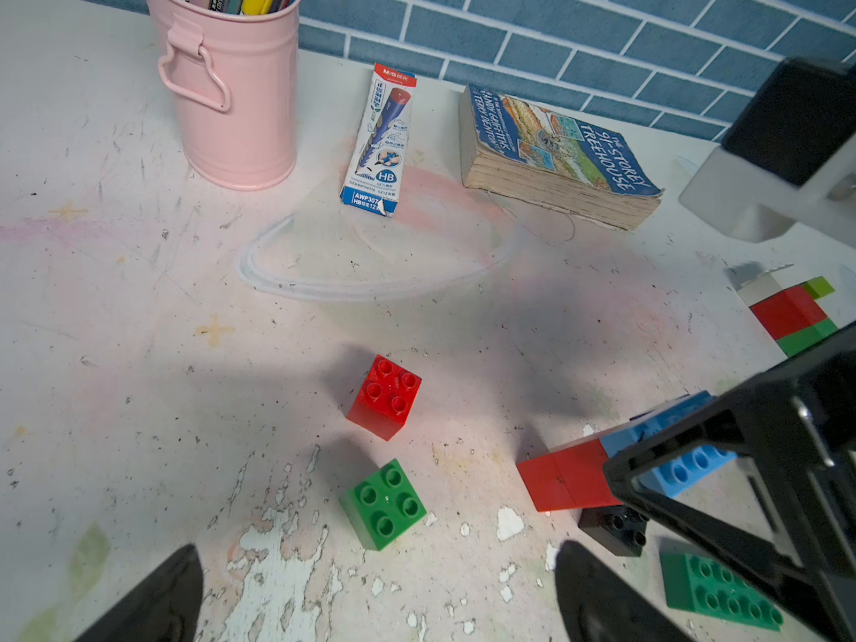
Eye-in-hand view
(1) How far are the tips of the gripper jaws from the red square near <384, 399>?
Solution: about 12.1 cm
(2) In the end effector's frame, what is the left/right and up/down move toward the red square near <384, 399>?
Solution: 0.4 cm right, 3.8 cm down
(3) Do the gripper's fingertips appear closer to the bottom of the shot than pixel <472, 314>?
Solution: yes
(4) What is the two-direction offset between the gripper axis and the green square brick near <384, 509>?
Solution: 0.3 cm right, 7.0 cm down
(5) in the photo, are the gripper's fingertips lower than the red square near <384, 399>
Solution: yes
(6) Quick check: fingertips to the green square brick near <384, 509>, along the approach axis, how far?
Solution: about 7.0 cm
